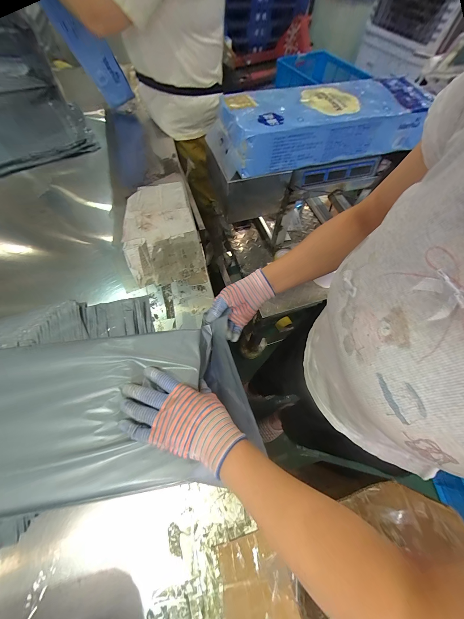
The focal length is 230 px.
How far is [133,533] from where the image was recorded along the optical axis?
1.160 ft

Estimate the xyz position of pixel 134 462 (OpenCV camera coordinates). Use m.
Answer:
(-0.126, 0.199, 0.300)

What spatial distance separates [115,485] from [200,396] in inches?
5.82

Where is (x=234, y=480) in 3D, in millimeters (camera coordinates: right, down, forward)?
(2, 181, 245)

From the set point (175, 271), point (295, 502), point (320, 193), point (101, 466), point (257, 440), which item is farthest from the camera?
point (320, 193)

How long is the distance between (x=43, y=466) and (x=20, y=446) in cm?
4.5

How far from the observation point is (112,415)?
1.054ft

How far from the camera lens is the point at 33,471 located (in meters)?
0.287

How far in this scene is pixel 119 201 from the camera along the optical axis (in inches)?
27.21

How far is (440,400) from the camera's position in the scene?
153 millimetres

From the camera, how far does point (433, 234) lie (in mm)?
170

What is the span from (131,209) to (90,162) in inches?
15.30

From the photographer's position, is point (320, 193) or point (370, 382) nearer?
point (370, 382)

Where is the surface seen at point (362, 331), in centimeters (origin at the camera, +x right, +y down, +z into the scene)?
(11.6, 2.0, 20.6)

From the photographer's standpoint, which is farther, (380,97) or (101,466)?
(380,97)

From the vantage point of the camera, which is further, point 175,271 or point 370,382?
point 175,271

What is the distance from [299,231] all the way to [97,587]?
47.41 inches

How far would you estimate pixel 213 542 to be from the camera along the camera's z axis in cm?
34.9

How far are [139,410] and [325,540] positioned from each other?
9.57 inches

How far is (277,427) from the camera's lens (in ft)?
3.670

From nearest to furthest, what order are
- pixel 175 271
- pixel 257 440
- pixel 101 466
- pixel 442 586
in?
pixel 442 586
pixel 101 466
pixel 257 440
pixel 175 271

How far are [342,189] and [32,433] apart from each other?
996 mm

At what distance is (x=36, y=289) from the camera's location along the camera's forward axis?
1.720 m
